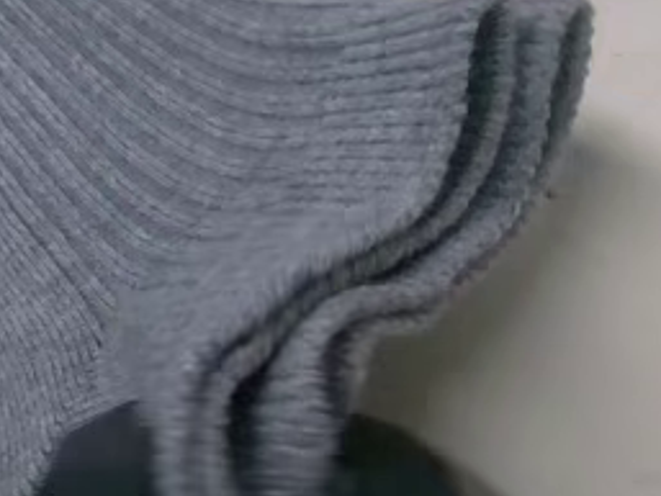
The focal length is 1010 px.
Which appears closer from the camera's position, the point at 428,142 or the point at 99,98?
the point at 428,142

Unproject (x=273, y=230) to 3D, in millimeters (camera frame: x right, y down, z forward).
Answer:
(-5, -1, 94)

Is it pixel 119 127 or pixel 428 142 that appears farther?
pixel 119 127

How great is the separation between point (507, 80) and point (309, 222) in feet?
0.067

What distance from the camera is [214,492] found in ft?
0.239

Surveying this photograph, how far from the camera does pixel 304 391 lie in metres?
0.080

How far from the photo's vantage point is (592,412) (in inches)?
3.71

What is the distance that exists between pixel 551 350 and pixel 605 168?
0.018m

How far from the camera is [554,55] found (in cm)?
9.2

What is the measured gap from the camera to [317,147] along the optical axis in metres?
0.100

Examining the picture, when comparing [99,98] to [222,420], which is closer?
[222,420]

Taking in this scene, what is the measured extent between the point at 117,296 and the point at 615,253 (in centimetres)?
4.9

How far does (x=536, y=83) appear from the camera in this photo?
0.301 ft

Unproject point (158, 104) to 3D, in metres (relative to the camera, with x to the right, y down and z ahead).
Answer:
(-0.020, -0.017, 0.117)

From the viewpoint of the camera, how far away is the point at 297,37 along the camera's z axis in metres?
0.109

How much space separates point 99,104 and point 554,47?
0.055 meters

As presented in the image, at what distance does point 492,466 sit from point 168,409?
0.031 meters

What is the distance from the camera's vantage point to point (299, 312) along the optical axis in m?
0.084

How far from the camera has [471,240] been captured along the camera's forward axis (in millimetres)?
91

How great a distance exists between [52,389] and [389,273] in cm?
3.9

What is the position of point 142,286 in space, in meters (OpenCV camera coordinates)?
(-0.020, 0.004, 0.104)
